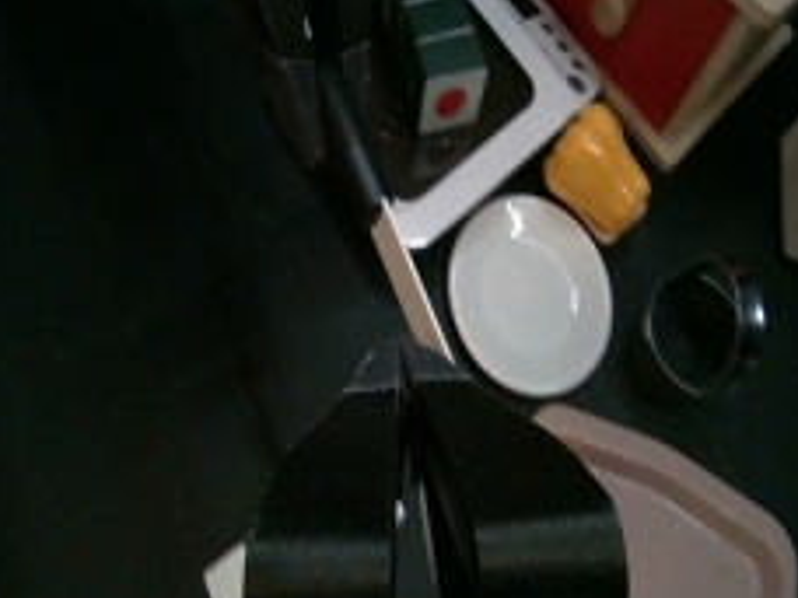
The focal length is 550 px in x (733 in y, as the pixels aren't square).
Looking through the camera, the white plate at (526, 288) is about 334 millimeters away.
In this image, the depth of the pink tray is roughly 287 millimeters.
As the crow flies, the white plate at (526, 288) to the pink tray at (712, 575) is 151 millimeters.
